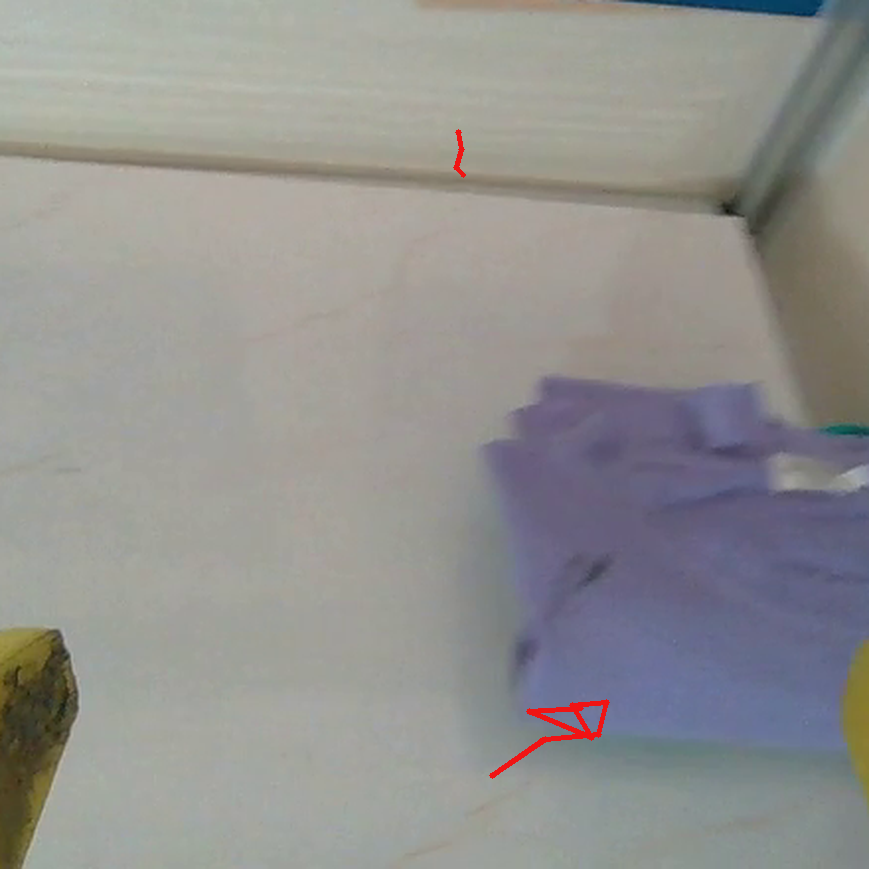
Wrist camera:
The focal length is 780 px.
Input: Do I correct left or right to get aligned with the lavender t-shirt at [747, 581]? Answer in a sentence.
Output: Compared with the jaws, the lavender t-shirt at [747, 581] is off to the right.
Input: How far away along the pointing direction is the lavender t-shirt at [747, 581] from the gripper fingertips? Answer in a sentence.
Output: The gripper's remaining advance to be level with the lavender t-shirt at [747, 581] is 17 cm.
